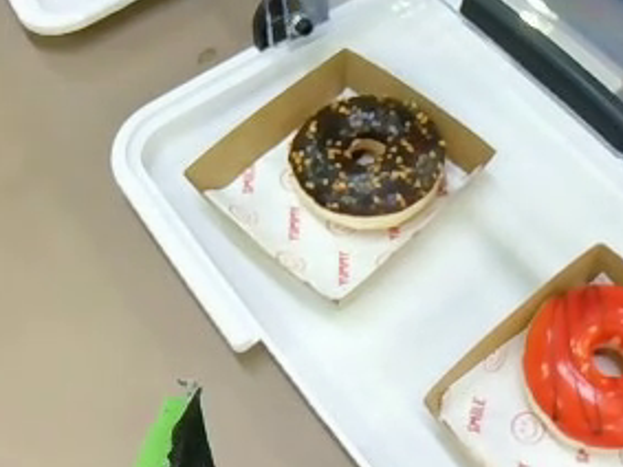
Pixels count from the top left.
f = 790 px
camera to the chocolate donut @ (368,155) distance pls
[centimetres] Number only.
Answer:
48
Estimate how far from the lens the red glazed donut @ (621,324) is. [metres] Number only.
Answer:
0.41
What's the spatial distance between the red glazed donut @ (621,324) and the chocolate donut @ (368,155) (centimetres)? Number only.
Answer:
18
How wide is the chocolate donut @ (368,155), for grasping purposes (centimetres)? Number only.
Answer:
9
